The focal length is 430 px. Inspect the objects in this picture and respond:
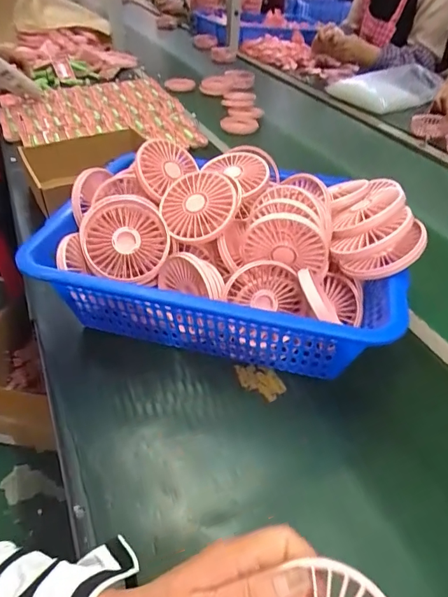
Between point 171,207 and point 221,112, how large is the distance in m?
0.827

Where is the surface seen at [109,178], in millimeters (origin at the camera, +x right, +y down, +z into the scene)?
(-137, -143, 511)

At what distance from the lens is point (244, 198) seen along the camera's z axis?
51.1cm

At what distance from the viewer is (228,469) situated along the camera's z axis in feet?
1.275

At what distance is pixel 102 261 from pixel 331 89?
101.2cm

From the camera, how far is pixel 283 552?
0.239 meters

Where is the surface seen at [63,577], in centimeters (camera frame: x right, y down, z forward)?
(-9.8, 17.0, 26.2)

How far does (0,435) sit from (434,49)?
1860 mm

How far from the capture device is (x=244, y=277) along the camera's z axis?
1.539 feet

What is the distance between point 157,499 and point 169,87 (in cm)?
108.4

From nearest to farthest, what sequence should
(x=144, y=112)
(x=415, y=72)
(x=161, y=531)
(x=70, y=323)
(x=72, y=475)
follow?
(x=161, y=531), (x=72, y=475), (x=70, y=323), (x=144, y=112), (x=415, y=72)

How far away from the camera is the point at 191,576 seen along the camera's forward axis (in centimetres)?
22.6

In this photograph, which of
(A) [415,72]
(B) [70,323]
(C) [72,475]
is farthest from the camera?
(A) [415,72]

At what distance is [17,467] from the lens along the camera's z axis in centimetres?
109.0

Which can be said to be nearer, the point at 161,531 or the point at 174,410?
the point at 161,531

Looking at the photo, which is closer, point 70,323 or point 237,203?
point 237,203

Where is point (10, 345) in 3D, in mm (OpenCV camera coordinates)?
(-580, 129, 1167)

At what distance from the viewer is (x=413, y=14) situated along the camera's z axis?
1.514 metres

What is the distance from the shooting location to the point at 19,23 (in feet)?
3.874

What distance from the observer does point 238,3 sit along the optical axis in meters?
2.022

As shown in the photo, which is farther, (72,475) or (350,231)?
(350,231)

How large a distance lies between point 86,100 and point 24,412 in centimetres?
75.4

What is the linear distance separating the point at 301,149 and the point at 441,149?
16.37 inches
